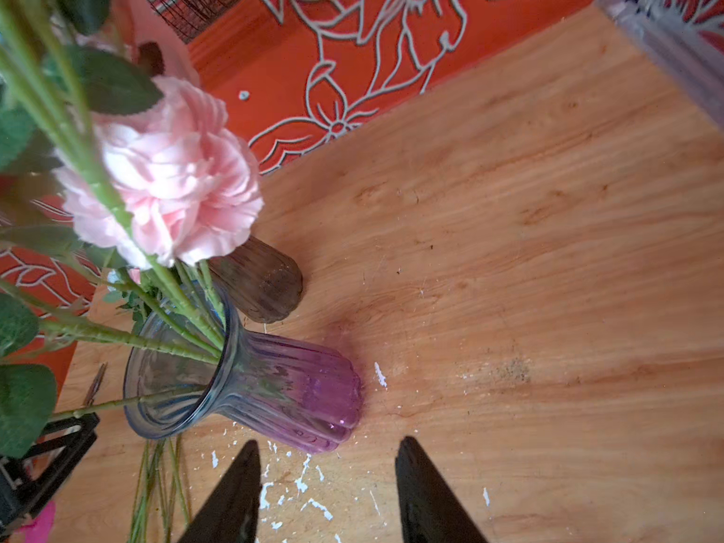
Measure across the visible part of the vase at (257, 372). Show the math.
Real size ≈ 22.4 cm
Edges: (128, 361), (361, 382)
Size in pixels = √((361 − 128)² + (382 − 361)²) = 234 px
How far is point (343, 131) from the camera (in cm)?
60.9
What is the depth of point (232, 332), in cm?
19.9
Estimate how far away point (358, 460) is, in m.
0.338
